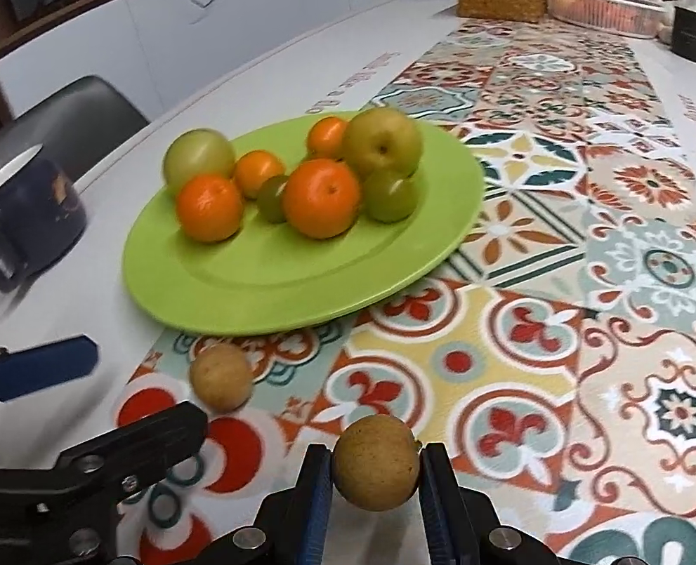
What's the distance from my viewpoint to the brown fruit at (374,462)?
1) 47mm
2) 223mm
3) 102mm
Answer: 3)
please estimate depth for the green plate at (299,286)
1) 201mm
2) 435mm
Answer: 1)
Has the patterned runner at (636,293) got more than 90mm of space between it and the camera?
1) No
2) Yes
Answer: 2)
what is distance of the surface at (347,216) to the camera
1) 460mm
2) 977mm
3) 217mm
4) 102mm
Answer: 3)
How far away from the viewer does the surface at (626,351) sit?
1) 329mm
2) 686mm
3) 158mm
Answer: 3)
